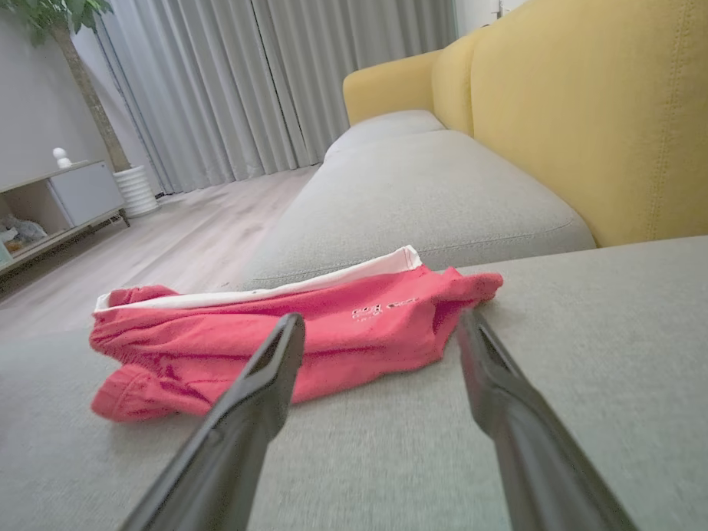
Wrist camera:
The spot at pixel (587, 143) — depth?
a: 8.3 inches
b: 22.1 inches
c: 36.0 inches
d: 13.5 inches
b
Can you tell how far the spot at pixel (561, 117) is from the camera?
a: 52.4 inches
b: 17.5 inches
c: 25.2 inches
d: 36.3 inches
c
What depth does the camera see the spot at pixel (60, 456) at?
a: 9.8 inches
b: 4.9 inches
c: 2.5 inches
a
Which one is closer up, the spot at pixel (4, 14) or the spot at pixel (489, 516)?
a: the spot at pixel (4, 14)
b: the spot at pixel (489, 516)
b
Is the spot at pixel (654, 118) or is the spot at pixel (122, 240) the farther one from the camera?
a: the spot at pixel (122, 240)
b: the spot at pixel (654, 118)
a
